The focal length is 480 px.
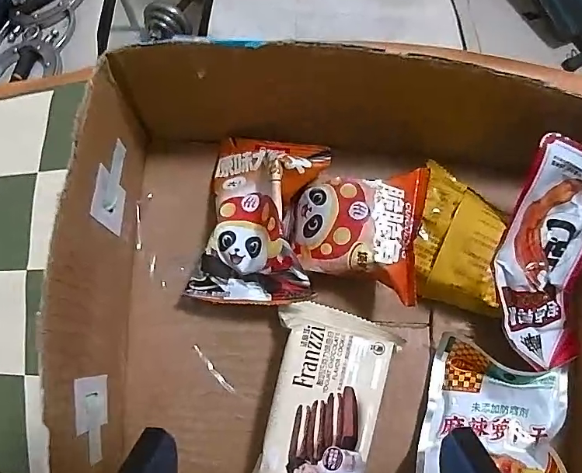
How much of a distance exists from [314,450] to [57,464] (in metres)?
0.142

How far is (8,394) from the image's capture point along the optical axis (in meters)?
0.283

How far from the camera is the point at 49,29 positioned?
27.40 inches

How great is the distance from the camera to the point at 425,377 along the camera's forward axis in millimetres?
296

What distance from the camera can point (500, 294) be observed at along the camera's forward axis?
0.932 ft

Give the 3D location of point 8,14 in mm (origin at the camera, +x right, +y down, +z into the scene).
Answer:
(-506, -422, 690)

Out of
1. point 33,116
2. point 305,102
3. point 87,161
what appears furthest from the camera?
point 33,116

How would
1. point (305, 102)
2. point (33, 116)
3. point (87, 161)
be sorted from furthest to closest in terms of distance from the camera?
1. point (33, 116)
2. point (305, 102)
3. point (87, 161)

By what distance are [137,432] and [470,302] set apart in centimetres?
22.8

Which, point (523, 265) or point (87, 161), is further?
point (523, 265)

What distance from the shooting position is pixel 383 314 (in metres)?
0.307

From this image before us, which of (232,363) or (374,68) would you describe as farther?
(232,363)

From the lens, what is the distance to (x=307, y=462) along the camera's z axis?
0.817 feet

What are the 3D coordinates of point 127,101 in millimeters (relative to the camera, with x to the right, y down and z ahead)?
(-97, -83, 267)

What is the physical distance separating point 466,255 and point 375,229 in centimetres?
6.0

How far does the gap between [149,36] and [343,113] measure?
1.042 meters

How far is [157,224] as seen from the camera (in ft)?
1.015

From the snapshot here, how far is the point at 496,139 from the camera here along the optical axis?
0.292 m

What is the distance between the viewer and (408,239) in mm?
272

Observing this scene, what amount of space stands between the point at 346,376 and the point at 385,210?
0.098 meters

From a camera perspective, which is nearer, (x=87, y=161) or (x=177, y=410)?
(x=87, y=161)

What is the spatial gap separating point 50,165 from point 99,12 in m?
0.533

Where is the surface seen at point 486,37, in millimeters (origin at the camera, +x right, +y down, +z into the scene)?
(564, -606, 1247)
